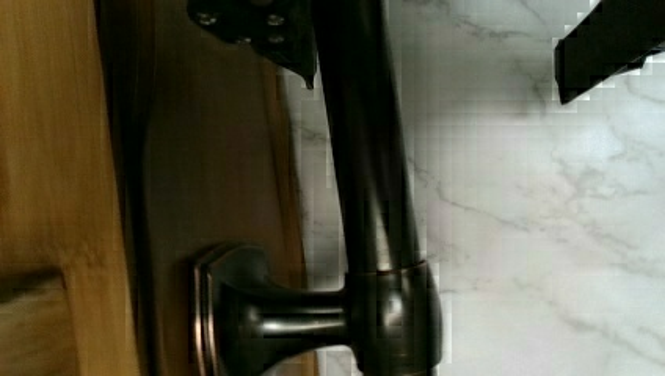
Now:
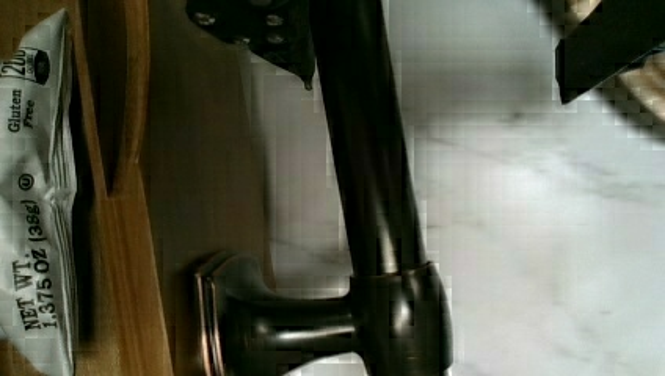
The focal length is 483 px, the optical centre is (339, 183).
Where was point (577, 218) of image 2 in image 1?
out of view
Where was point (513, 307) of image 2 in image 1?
out of view
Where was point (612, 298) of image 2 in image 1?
out of view
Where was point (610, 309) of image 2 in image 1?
out of view
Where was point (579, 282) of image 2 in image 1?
out of view
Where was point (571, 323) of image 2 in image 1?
out of view
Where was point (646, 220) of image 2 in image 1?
out of view
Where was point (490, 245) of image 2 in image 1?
out of view
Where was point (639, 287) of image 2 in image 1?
out of view
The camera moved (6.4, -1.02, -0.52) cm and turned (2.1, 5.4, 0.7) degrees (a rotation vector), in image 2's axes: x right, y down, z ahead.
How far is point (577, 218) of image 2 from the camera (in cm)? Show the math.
In image 1: out of view, so can't triangulate
Depth by eye ≈ 20.5 cm
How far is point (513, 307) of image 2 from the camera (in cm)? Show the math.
In image 1: out of view, so can't triangulate
Depth by eye ≈ 20.7 cm
